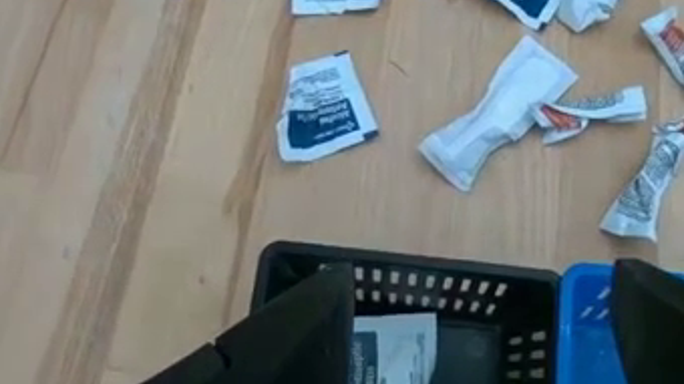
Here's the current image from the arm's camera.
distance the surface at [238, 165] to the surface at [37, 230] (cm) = 9.3
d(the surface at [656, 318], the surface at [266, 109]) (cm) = 25.3
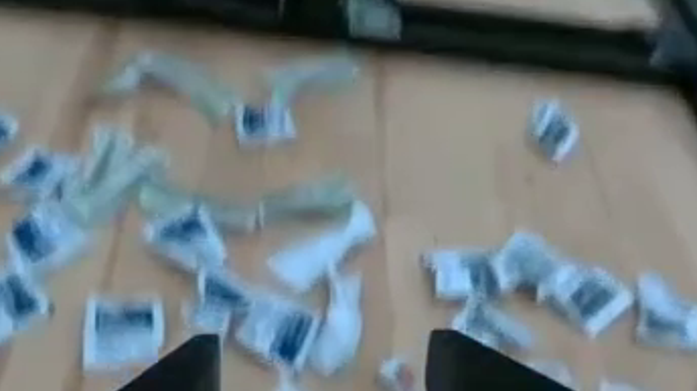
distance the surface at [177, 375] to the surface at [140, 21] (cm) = 59.1
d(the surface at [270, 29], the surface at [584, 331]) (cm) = 38.1
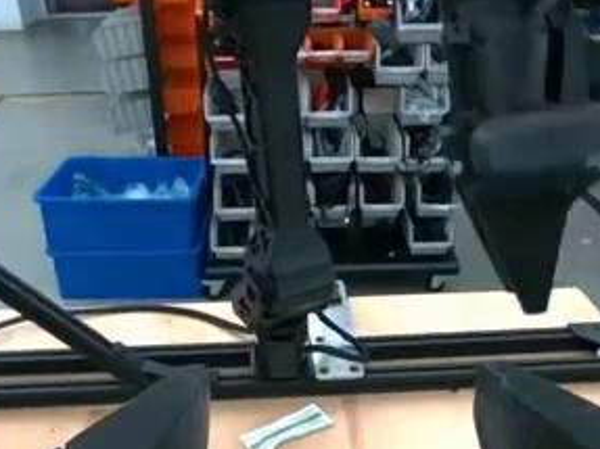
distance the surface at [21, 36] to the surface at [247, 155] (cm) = 608.7
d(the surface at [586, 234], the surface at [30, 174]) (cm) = 274.0
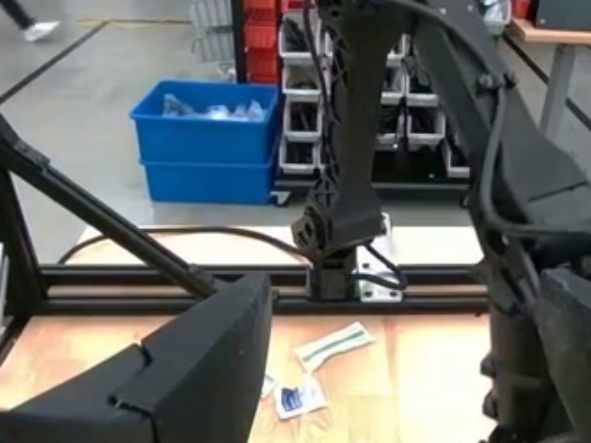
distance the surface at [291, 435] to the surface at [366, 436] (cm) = 7.3
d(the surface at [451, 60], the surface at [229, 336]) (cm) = 33.2
